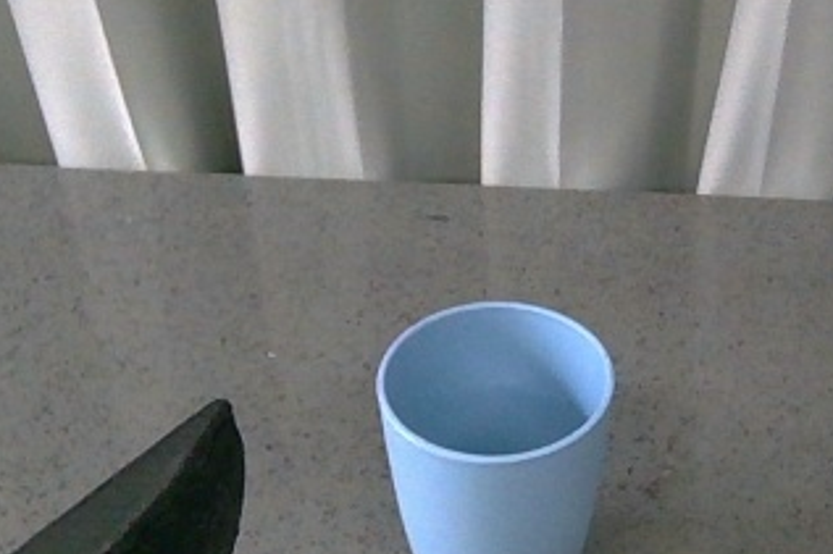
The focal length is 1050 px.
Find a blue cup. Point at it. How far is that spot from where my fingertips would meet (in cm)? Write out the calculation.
Where the fingertips would meet: pixel (663, 441), depth ≈ 10.2 cm
Blue cup: pixel (495, 463), depth ≈ 30.9 cm
Ahead = object depth - fingertip depth = 30.9 - 10.2 = 20.7 cm
Right of the fingertips ≈ -3.1 cm
Down from the fingertips ≈ 5.0 cm
Distance = sqrt(ahead^2 + right^2 + down^2) = sqrt(20.7^2 + (-3.1)^2 + 5.0^2) = 21.5 cm
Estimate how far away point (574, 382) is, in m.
0.371
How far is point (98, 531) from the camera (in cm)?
7.8
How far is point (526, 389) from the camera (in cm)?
38.7
